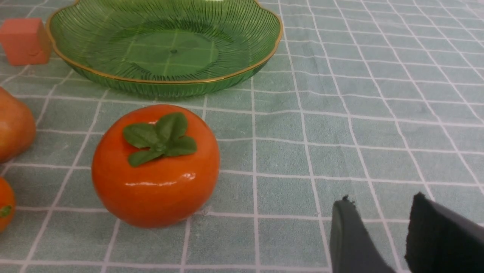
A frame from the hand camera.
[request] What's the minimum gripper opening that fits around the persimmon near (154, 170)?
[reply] 0.084 metres
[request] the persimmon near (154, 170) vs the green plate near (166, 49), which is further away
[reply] the green plate
